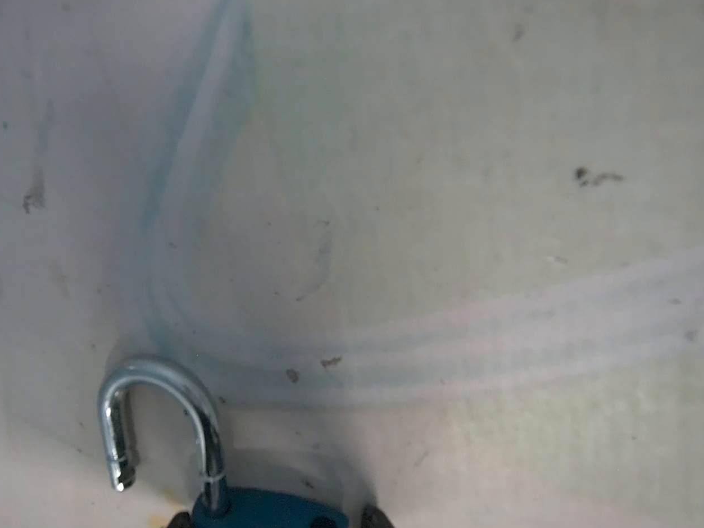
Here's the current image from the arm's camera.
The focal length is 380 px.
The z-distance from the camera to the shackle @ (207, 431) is 8.1 cm.
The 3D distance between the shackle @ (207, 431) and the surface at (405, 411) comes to 4.6 cm.
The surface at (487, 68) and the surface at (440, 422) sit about 6.4 cm from each other.
